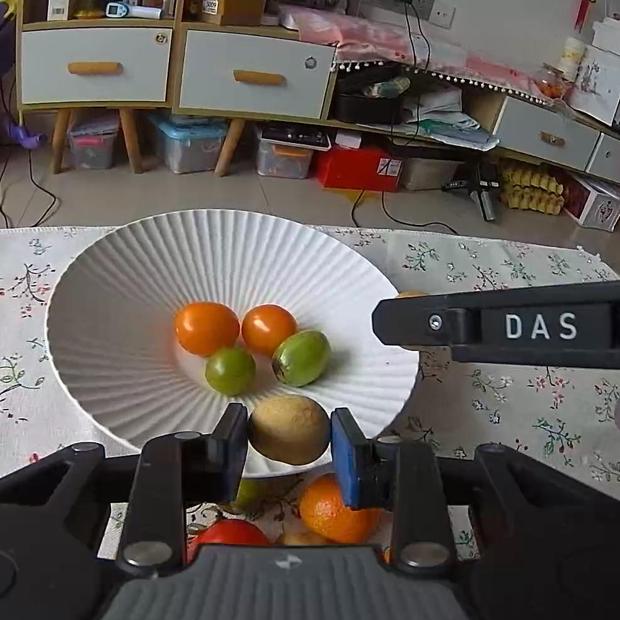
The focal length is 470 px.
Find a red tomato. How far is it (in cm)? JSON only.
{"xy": [205, 325], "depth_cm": 25.6}
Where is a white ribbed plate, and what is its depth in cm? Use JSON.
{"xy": [118, 360], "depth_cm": 23.4}
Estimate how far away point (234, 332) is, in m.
0.265
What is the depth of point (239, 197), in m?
1.115
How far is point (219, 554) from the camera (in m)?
0.060
